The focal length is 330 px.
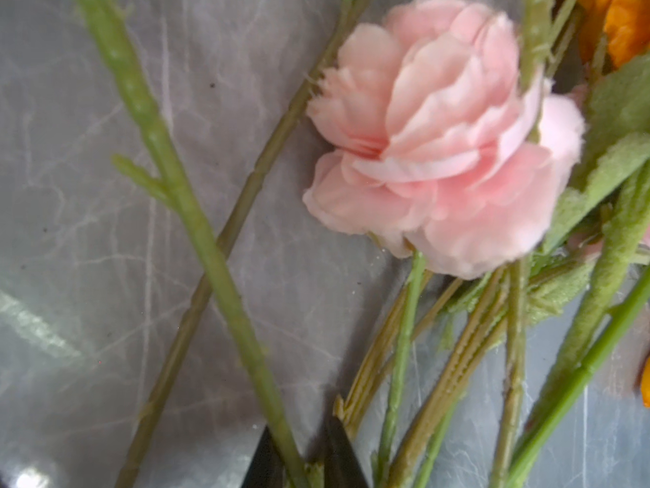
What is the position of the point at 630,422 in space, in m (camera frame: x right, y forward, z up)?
(0.185, 0.215, -0.101)

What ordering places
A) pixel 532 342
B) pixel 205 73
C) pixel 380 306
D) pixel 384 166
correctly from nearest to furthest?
pixel 384 166
pixel 205 73
pixel 380 306
pixel 532 342

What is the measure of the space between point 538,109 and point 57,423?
13.6cm

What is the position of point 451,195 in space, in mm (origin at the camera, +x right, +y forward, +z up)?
(28, 78, 10)

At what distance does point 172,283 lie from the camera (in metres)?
0.089

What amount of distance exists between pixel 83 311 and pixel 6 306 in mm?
15

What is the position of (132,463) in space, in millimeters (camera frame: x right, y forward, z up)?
(-51, 85, -54)

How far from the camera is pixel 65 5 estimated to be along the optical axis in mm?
77

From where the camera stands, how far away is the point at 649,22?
125 millimetres

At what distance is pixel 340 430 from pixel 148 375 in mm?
53

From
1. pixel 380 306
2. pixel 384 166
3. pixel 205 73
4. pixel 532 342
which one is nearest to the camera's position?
pixel 384 166

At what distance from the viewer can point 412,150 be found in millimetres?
69

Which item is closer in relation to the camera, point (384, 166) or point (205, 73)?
point (384, 166)

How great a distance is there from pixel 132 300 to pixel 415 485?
0.117 metres

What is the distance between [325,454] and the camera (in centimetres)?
8.6

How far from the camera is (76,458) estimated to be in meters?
0.080

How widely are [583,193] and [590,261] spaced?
41 mm

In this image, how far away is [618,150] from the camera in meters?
0.103

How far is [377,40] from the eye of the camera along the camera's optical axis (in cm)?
7.7

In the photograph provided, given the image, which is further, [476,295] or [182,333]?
[476,295]

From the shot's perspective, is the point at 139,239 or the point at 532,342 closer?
the point at 139,239

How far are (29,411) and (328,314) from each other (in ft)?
0.271

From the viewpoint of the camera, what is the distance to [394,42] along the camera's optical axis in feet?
0.250
